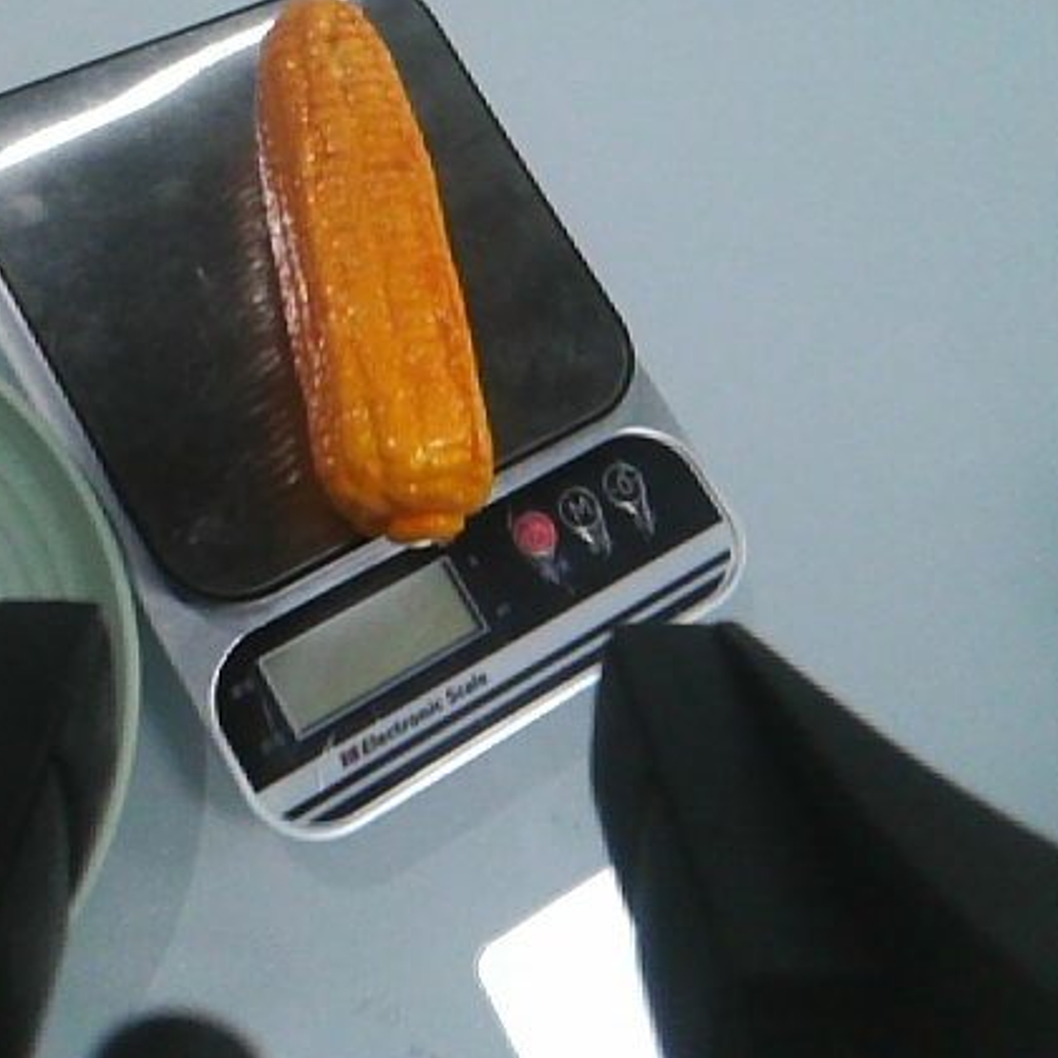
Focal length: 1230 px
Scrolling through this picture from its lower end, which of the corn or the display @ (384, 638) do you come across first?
the display

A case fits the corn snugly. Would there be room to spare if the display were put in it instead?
yes

